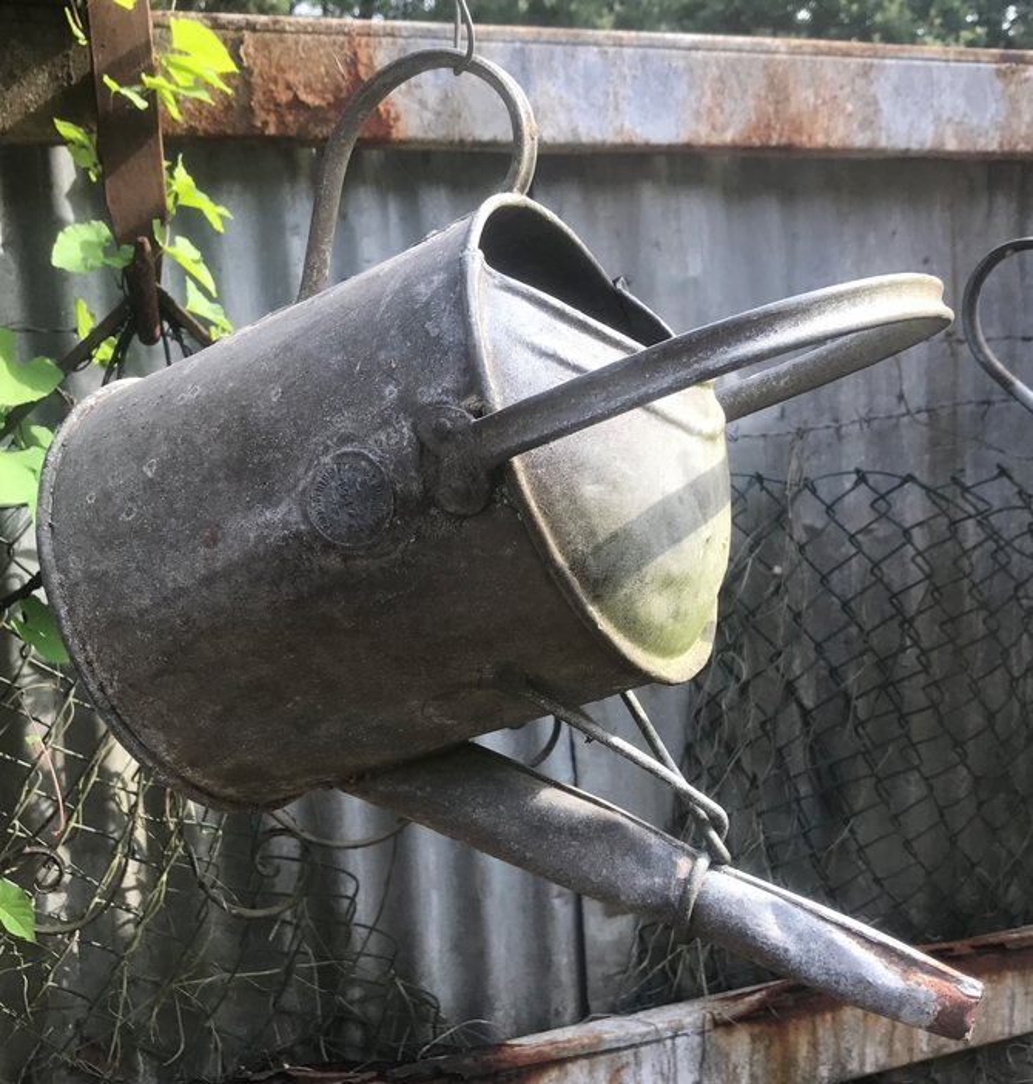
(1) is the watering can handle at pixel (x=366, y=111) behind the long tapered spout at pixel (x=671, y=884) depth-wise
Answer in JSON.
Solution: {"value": true}
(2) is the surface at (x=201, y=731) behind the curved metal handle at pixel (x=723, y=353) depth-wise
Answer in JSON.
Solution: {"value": true}
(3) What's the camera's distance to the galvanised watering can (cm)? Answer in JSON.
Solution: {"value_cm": 62.4}
